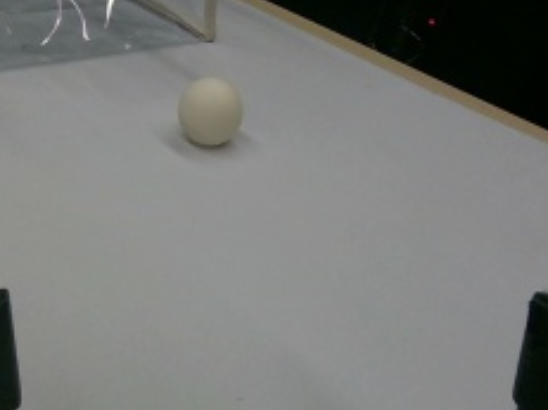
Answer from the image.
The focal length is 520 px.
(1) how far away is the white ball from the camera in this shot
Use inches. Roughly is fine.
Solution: Approximately 12 in.
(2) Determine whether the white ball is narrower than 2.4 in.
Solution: yep
